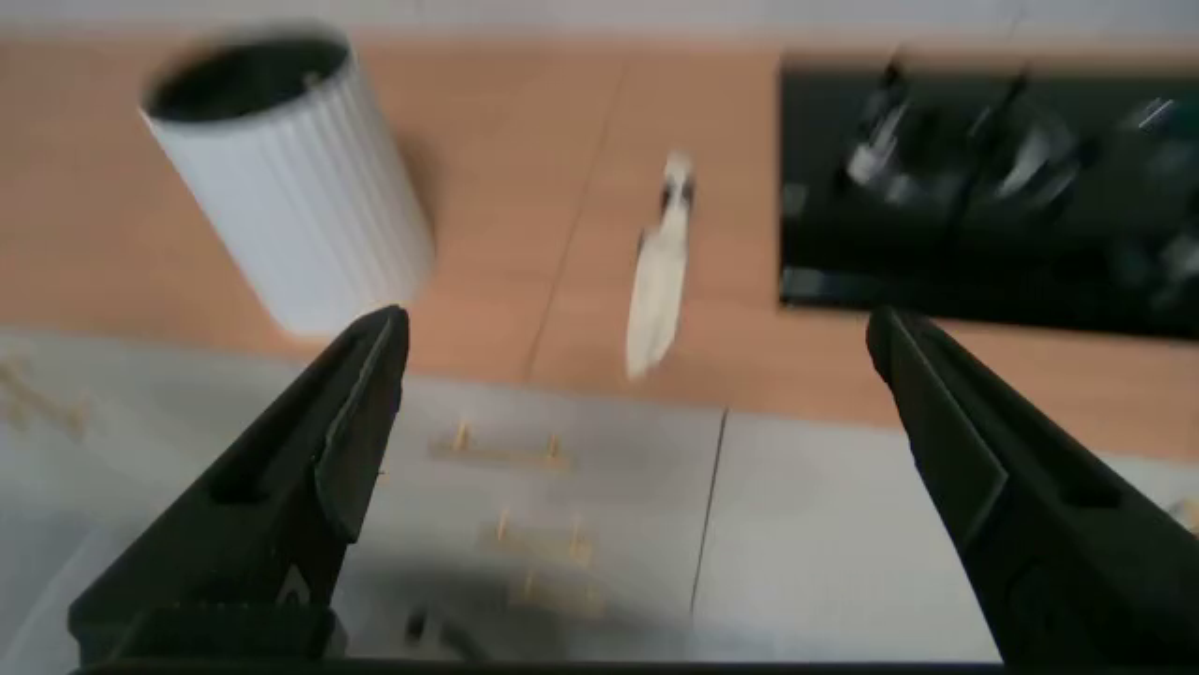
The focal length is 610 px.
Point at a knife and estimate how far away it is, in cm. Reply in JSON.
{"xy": [660, 272], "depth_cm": 50.2}
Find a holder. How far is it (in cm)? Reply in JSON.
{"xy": [291, 179], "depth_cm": 39.8}
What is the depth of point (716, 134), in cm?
62.7
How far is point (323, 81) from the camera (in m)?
0.455
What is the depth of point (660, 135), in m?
0.635
